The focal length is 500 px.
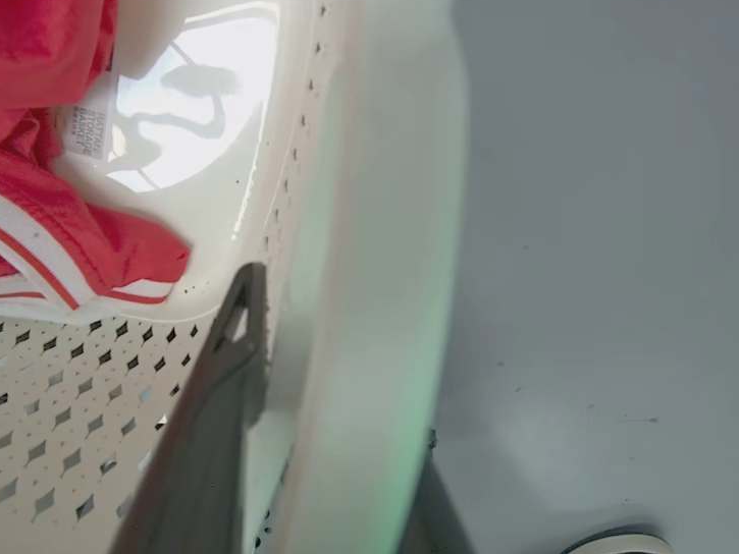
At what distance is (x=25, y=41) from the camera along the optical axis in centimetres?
15.1

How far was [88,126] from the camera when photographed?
207 millimetres

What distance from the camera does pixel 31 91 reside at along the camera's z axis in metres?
0.16

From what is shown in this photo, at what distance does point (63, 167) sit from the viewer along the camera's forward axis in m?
0.21

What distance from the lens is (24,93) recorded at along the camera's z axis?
0.16m
